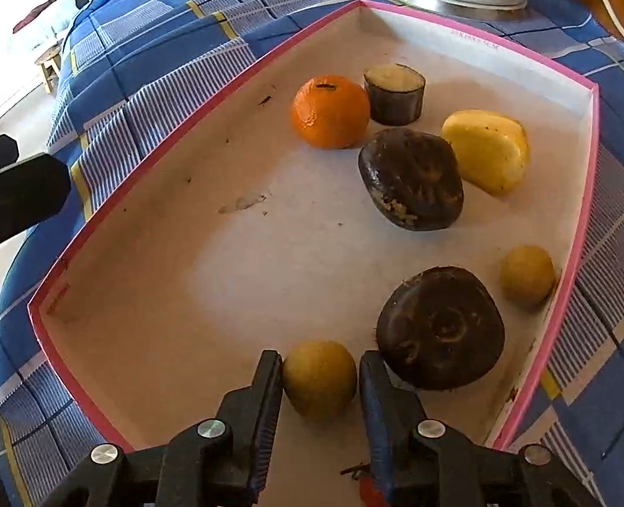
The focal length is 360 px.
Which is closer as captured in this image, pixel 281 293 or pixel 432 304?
pixel 432 304

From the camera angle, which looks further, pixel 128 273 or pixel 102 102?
pixel 102 102

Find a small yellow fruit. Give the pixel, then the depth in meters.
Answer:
(526,275), 0.121 meters

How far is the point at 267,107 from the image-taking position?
0.688 ft

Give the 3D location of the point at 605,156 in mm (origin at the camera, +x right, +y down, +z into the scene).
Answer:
(193, -66, 171)

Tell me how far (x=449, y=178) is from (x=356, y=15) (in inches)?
7.12

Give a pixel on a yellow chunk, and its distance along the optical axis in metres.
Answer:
[488,150], 0.150 metres

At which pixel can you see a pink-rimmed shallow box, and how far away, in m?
(585, 184), 0.130 m

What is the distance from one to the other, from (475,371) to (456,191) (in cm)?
7.4

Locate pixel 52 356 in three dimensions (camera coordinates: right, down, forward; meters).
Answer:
(-0.110, 0.042, 0.117)

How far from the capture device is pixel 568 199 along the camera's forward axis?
151 millimetres

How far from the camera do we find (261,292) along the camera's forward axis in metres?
0.152

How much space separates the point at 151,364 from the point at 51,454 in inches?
4.83

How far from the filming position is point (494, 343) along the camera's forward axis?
0.109m

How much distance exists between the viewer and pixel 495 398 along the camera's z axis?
0.379 feet

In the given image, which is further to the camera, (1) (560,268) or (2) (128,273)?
(2) (128,273)

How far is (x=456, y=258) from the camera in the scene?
0.148m

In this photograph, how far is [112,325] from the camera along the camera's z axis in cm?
15.3

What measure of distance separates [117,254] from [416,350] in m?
0.149

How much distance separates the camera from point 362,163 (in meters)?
0.142
